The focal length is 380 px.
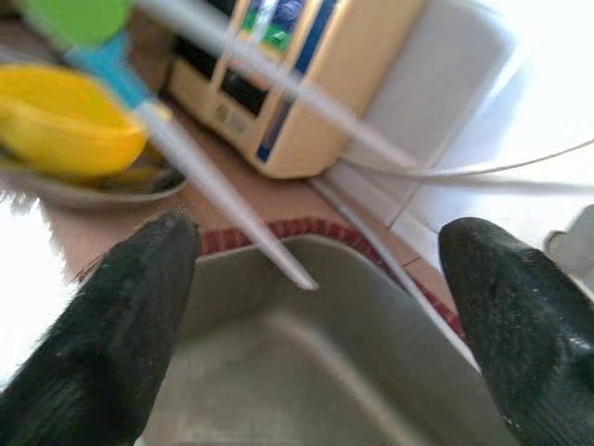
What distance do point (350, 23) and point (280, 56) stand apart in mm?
76

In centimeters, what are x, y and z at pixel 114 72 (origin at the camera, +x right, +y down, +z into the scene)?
(-4.8, -3.8, 9.8)

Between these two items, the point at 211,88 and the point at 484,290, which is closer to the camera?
the point at 484,290

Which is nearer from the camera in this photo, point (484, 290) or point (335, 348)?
point (484, 290)

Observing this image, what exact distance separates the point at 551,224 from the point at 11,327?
18.02 inches

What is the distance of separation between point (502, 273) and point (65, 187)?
26.0 centimetres

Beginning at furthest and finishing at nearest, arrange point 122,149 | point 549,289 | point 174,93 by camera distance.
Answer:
point 174,93, point 122,149, point 549,289

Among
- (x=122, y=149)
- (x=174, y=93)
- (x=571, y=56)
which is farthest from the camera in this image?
(x=174, y=93)

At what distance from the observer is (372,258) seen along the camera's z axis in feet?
1.40

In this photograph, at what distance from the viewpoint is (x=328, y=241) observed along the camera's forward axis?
0.43 meters

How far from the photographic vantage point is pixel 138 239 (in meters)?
0.08

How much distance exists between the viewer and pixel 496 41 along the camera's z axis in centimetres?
41.0

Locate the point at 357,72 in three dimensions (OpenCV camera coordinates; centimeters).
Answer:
(6.8, -15.5, 39.6)

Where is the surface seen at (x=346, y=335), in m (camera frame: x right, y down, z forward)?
(0.063, 0.144, 0.446)

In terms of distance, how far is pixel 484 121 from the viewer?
42.2 centimetres

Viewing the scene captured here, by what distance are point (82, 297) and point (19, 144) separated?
24.2 cm

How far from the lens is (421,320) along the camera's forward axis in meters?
0.39

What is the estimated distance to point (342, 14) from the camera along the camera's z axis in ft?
1.10

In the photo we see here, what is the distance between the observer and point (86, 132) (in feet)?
0.82

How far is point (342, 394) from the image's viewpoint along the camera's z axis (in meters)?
0.43

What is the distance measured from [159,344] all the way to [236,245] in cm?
26.6

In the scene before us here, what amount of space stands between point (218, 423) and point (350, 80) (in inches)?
14.67

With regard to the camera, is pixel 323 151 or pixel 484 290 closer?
pixel 484 290
